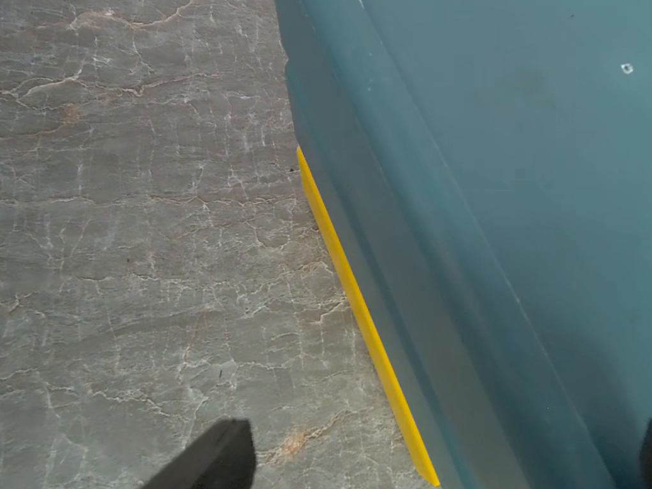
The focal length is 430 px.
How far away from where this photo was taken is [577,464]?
0.083 m

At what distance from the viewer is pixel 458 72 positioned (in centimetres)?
12.1

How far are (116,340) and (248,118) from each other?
17.6 centimetres

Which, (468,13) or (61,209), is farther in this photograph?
(61,209)

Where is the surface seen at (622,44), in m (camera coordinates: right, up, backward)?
(0.102, 0.065, -0.124)

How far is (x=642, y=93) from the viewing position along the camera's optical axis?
11.8cm

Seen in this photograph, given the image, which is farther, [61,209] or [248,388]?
[61,209]

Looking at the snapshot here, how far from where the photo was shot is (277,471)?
0.299 m

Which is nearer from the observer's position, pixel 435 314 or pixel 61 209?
pixel 435 314

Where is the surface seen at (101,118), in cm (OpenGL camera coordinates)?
(-16.5, 9.4, -38.0)

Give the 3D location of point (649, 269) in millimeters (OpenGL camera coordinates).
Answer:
(89, -7, -101)

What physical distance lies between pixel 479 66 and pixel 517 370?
8.4cm

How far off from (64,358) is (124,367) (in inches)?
1.39

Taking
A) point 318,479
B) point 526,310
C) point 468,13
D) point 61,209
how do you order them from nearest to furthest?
point 526,310
point 468,13
point 318,479
point 61,209

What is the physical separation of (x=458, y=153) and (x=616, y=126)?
5.5 cm

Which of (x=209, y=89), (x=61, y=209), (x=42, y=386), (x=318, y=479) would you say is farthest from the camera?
(x=209, y=89)

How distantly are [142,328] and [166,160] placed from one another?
0.388 ft

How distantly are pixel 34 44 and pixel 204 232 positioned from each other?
0.677 ft

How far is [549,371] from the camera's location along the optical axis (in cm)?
8.9

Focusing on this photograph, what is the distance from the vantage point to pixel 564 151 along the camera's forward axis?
0.370 feet

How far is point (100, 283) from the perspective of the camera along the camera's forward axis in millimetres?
341

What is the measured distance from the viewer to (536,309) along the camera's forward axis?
10.0cm

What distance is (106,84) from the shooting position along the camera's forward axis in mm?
389
